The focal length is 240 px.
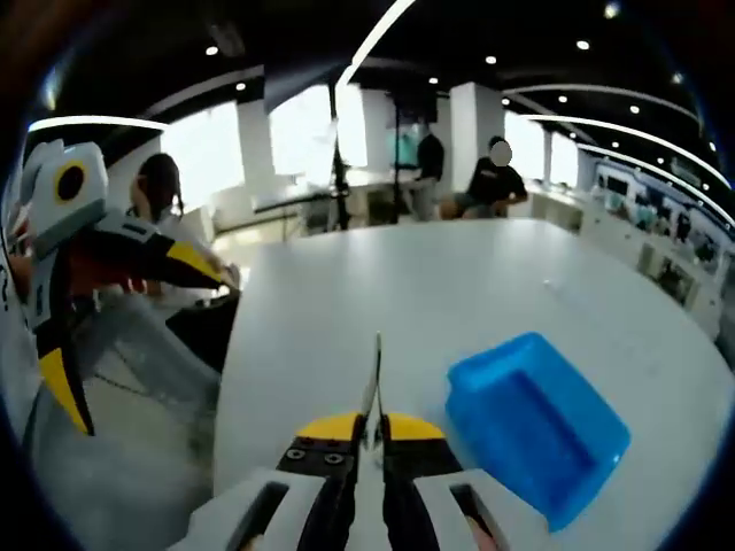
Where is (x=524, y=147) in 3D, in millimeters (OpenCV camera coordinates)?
(3245, -3058, 3706)

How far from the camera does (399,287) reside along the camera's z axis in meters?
0.419

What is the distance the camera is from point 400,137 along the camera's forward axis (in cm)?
154.5

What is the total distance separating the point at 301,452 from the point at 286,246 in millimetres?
629

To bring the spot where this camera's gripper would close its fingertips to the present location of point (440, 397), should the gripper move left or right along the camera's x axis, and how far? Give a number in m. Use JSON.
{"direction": "right", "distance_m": 0.068}

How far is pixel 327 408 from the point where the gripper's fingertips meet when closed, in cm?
11.9

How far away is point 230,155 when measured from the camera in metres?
3.229

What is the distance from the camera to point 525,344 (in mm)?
221

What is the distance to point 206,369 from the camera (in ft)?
0.788

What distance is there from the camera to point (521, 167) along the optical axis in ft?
12.842

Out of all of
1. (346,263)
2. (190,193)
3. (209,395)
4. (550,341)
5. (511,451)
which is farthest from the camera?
(190,193)

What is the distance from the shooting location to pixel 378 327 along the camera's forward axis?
0.329m

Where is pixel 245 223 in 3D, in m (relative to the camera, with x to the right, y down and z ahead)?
(-2.286, -1.253, 3.892)

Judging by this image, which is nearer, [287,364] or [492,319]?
[287,364]

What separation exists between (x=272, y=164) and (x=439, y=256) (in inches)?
162.69

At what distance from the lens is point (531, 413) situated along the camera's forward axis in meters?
0.188

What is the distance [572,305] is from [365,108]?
4554 mm

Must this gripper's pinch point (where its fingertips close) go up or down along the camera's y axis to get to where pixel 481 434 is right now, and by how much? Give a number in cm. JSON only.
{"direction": "down", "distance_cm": 5.2}

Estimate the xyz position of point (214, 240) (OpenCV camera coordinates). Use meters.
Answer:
(-2.642, -0.871, 3.436)

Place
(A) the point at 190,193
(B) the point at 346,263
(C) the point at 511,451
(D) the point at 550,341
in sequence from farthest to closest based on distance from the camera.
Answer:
(A) the point at 190,193 → (B) the point at 346,263 → (D) the point at 550,341 → (C) the point at 511,451

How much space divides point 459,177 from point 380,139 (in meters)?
1.579

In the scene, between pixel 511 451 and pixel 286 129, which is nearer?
pixel 511 451

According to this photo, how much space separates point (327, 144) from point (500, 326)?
2.460ft

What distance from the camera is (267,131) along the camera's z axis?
10.594ft

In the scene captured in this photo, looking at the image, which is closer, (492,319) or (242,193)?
(492,319)

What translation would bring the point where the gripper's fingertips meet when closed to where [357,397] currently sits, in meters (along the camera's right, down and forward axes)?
(-0.017, 0.046, 0.107)
